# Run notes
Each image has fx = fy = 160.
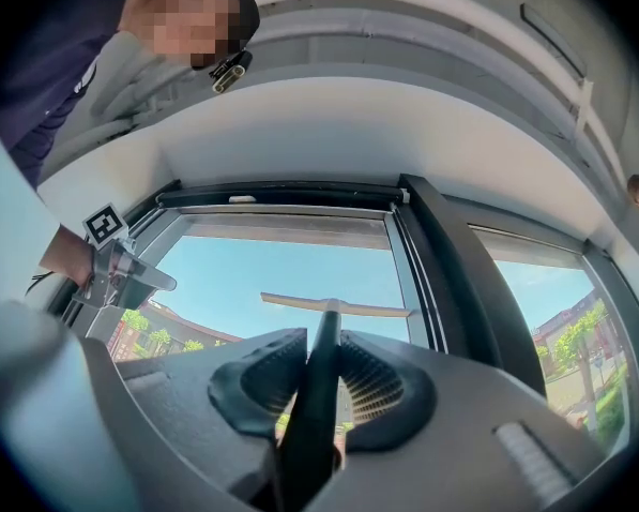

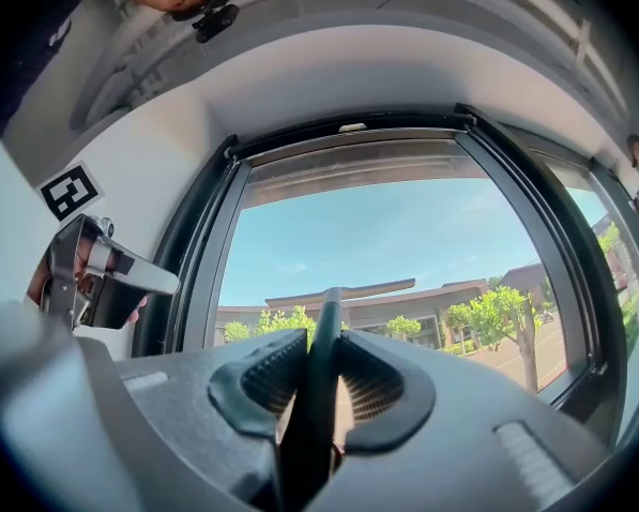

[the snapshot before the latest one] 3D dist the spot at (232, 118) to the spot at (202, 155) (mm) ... 174
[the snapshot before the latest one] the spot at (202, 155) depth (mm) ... 429
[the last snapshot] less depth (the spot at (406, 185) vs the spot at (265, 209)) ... spot at (406, 185)
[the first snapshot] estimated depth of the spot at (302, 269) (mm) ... 362
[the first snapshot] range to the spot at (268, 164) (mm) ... 439
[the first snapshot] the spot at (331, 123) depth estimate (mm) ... 347
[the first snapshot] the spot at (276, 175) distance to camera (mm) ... 461
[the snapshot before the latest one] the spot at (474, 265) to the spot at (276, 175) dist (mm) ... 519
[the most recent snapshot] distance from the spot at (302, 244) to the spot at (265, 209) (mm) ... 176
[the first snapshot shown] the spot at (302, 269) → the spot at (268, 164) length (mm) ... 334
